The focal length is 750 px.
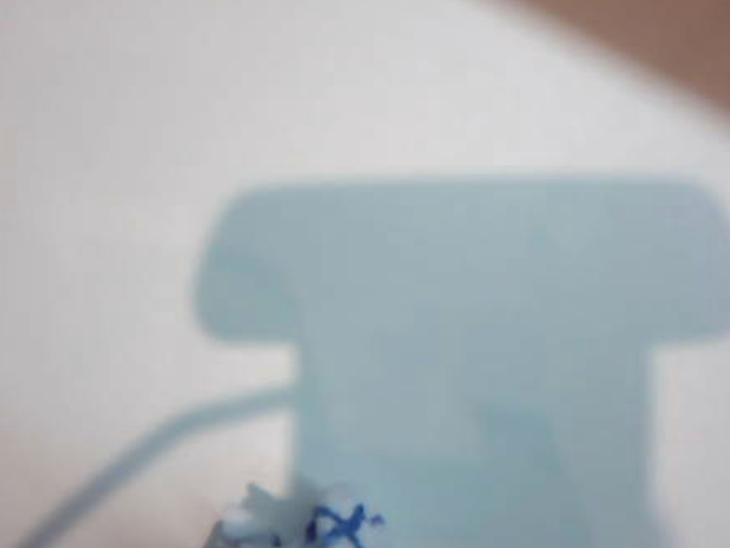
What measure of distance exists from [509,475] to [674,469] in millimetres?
24

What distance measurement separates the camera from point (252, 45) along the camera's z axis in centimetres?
12.3

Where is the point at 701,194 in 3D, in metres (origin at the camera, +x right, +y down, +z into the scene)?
(0.050, -0.012, 0.112)

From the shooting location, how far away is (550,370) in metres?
0.11

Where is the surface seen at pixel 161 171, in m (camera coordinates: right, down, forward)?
(-0.033, -0.017, 0.123)

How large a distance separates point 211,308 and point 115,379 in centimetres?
1.9

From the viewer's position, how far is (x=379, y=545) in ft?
0.35

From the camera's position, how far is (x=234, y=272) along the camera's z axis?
120 millimetres

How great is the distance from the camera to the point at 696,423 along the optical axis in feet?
0.36

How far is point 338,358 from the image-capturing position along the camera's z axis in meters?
0.12

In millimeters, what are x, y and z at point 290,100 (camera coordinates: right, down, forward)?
(-12, -28, 121)

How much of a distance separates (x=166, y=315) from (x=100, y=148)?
0.098 ft

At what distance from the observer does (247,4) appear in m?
0.12

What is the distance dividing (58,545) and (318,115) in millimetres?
79

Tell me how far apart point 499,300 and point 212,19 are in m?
0.07

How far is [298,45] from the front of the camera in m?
0.12

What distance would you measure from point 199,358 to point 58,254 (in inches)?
1.15

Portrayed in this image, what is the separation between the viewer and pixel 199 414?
0.12 m
